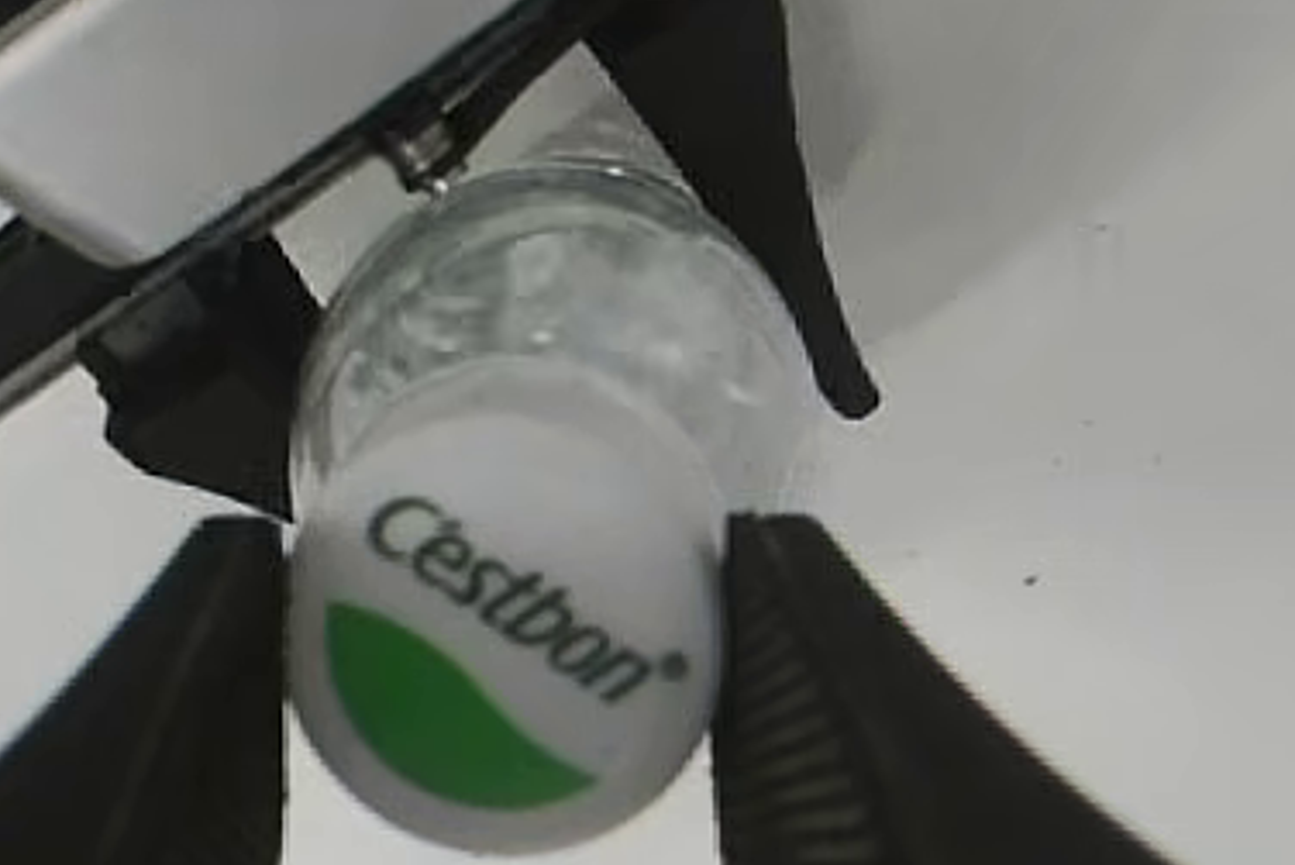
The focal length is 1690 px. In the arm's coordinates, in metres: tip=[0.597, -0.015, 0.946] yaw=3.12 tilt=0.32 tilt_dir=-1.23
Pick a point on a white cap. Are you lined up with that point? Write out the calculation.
White cap: at (501, 628)
Going straight down, the gripper lands at: (509, 643)
Gap right in the picture ≈ 0.001 m
Gap up in the picture ≈ 0.006 m
Picture right, in the arm's axes = (cos(yaw), sin(yaw)) = (cos(3.12), sin(3.12)) = (-1.000, 0.022)
Picture up, in the arm's axes = (-sin(yaw), cos(yaw)) = (-0.022, -1.000)
Move = gap right × picture right + gap up × picture up = 0.001 × (-1.000, 0.022) + 0.006 × (-0.022, -1.000) = (-0.001, -0.006) m
Target = tip + move = (0.597, -0.015) + (-0.001, -0.006) = (0.596, -0.021) m
Distance to move = √((-0.001)² + (-0.006)²) = 0.006 m
Lined up (within 0.02 m)? 0.006 < 0.02, so yes
